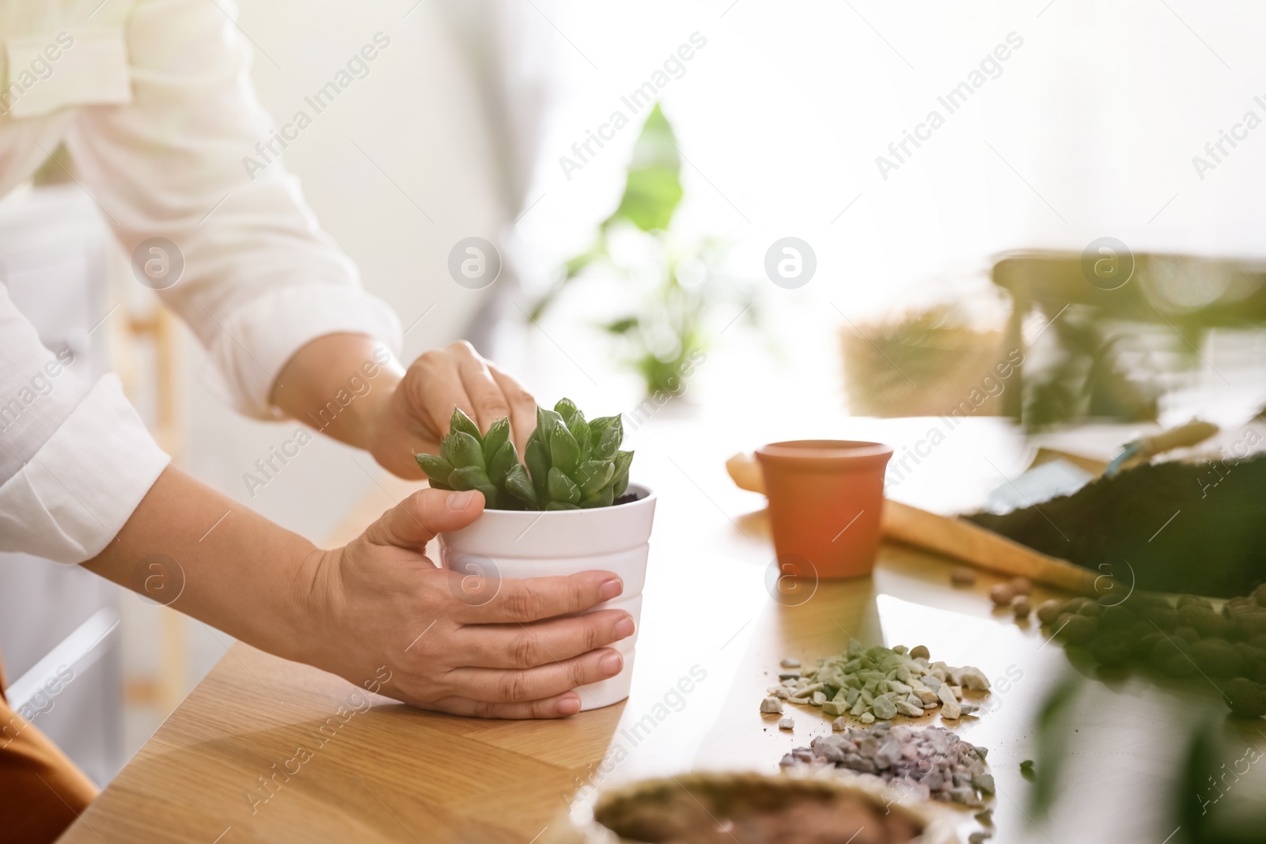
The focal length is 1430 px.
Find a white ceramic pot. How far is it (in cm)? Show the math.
Location: (566, 557)
Edge pixels: (475, 521), (639, 595)
Size in the image = √((639 − 475)² + (595 − 521)²) = 180 px
Physical size ≈ 8.7 cm
Depth = focal length × physical size / size in the image = 1430 × 8.7 / 180 = 69.1 cm
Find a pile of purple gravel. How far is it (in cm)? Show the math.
Location: (905, 761)
Edge pixels: (791, 751), (991, 776)
Size in the image = √((991 − 791)² + (776 − 751)²) = 202 px
Physical size ≈ 8.6 cm
Depth = focal length × physical size / size in the image = 1430 × 8.6 / 202 = 60.9 cm
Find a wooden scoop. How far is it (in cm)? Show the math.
Location: (951, 538)
Edge pixels: (725, 464), (1093, 584)
Size in the image = √((1093 − 725)² + (584 − 464)²) = 387 px
Physical size ≈ 24.1 cm
Depth = focal length × physical size / size in the image = 1430 × 24.1 / 387 = 89.1 cm
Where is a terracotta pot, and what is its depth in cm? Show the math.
Location: (824, 504)
Edge pixels: (820, 439), (831, 577)
Size in the image = √((831 − 820)² + (577 − 439)²) = 138 px
Physical size ≈ 8.5 cm
Depth = focal length × physical size / size in the image = 1430 × 8.5 / 138 = 88.1 cm
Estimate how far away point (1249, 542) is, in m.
0.364
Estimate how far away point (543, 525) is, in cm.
68.4
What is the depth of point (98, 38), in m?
1.064
